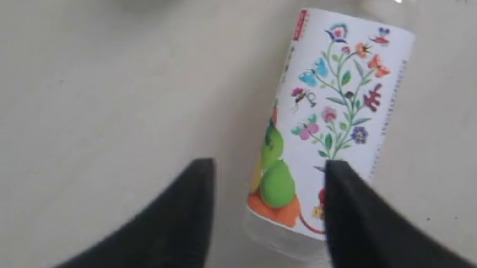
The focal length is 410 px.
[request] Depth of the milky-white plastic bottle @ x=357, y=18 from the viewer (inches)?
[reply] 8.1in
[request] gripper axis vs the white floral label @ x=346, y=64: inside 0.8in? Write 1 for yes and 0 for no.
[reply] 0
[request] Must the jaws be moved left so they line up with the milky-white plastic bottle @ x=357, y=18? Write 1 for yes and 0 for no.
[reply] 0
